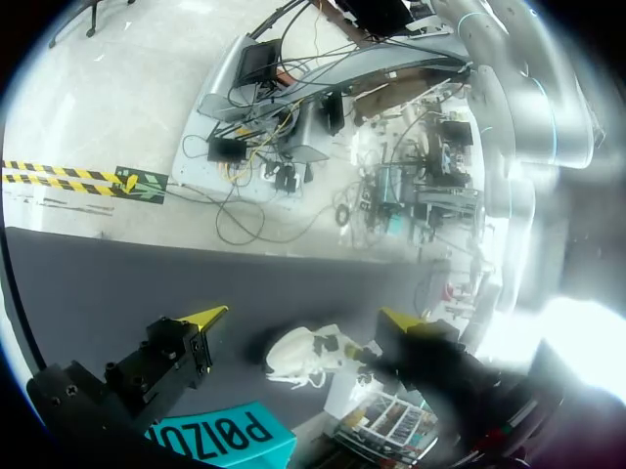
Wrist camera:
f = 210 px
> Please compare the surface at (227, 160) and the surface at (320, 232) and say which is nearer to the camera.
surface at (227, 160)
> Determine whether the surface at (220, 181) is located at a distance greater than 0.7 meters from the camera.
yes
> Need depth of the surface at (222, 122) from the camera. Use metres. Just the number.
0.854
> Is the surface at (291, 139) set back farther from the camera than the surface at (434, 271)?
no
